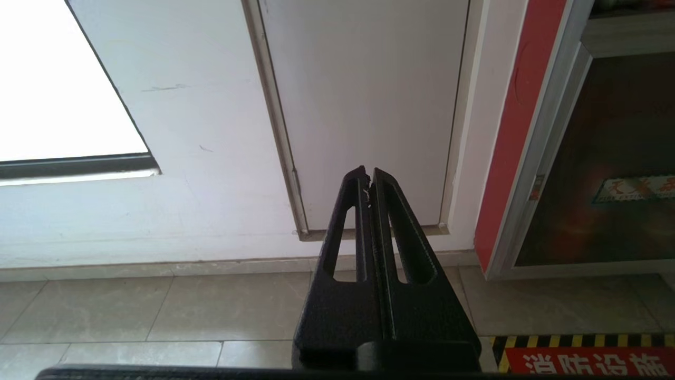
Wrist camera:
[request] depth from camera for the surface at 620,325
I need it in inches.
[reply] Maybe 43.1 in.
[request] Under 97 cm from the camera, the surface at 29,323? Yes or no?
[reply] No
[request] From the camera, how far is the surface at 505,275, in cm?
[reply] 109.2 cm or so.
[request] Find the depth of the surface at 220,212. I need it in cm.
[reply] Maybe 119.9 cm.
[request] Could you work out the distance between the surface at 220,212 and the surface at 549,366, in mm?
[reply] Looks like 1162 mm.
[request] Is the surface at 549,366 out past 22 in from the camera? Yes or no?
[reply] Yes
